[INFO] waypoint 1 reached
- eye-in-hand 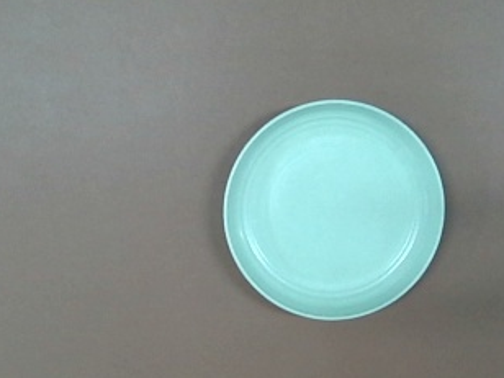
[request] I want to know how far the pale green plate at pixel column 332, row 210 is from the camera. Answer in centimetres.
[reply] 59.2 cm
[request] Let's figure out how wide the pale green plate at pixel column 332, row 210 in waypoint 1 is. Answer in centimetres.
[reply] 20.0 cm
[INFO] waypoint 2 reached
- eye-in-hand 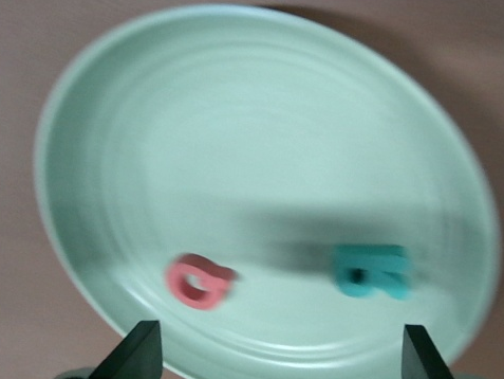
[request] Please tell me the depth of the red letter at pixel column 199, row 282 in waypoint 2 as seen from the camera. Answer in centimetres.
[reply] 21.0 cm
